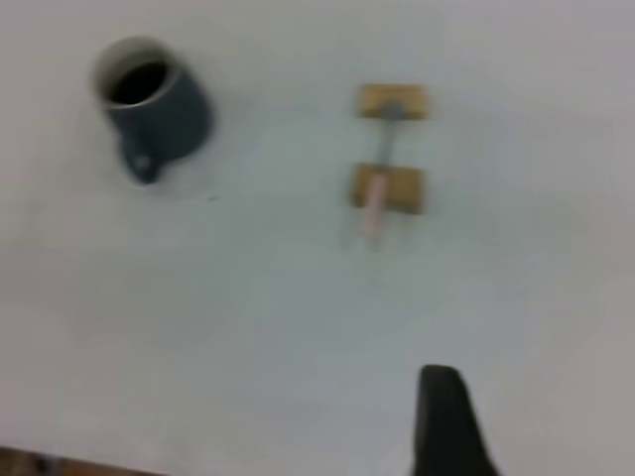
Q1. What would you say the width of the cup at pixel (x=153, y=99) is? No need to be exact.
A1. About 0.08 m.

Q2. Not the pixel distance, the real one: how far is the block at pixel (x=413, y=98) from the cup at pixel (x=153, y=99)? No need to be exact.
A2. About 0.23 m.

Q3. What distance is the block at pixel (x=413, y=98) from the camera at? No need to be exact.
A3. About 0.56 m.

